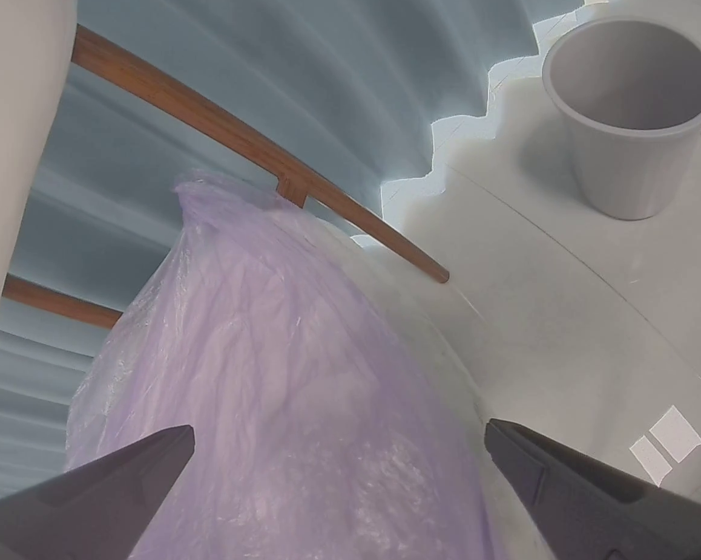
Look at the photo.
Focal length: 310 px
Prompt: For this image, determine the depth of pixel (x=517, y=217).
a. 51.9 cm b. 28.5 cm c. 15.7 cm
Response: a. 51.9 cm

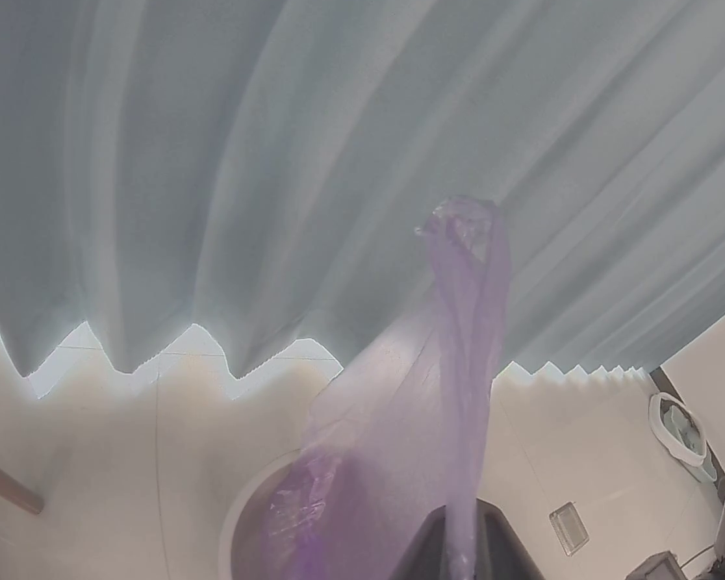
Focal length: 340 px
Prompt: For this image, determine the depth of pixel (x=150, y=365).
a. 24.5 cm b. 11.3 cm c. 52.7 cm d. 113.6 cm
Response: c. 52.7 cm

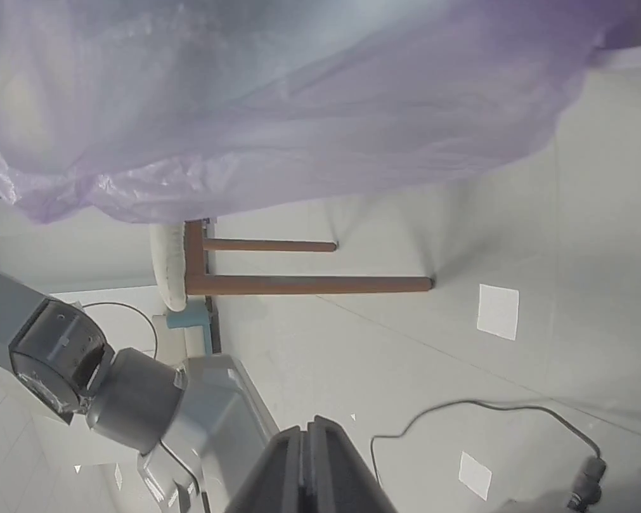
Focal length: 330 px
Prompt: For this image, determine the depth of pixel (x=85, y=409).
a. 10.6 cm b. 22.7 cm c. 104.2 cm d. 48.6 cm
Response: b. 22.7 cm

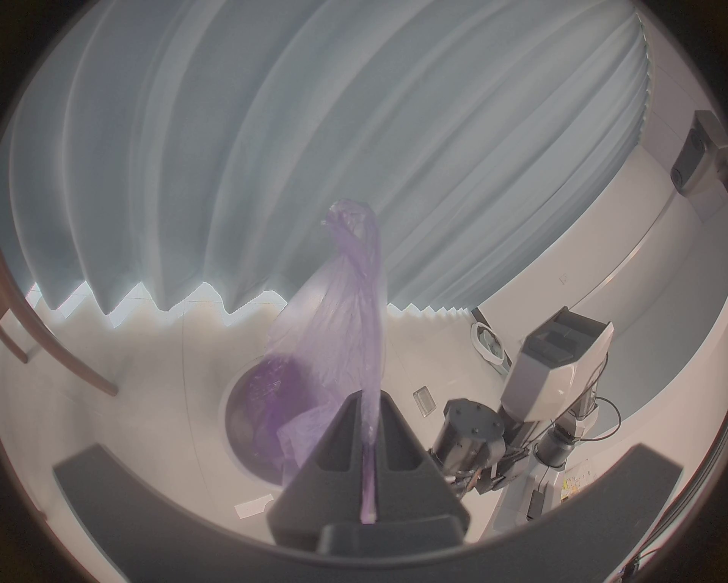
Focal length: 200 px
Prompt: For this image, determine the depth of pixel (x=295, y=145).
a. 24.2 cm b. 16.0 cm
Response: a. 24.2 cm

